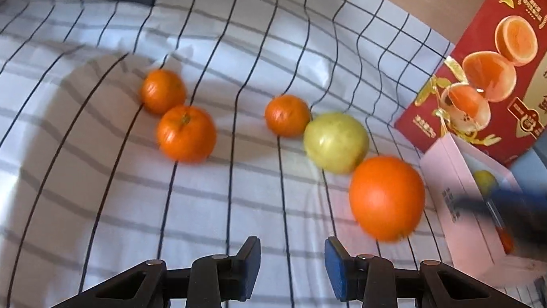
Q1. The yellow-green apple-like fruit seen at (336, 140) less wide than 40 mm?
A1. nope

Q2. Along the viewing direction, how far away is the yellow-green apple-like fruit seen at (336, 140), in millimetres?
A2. About 264 mm.

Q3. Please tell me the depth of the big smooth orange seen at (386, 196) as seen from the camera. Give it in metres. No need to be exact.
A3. It's about 0.24 m away.

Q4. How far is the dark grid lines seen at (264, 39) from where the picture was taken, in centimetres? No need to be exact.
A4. It's 32 cm away.

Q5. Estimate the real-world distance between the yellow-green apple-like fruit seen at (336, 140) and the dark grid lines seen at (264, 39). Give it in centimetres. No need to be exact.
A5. Straight line: 16 cm.

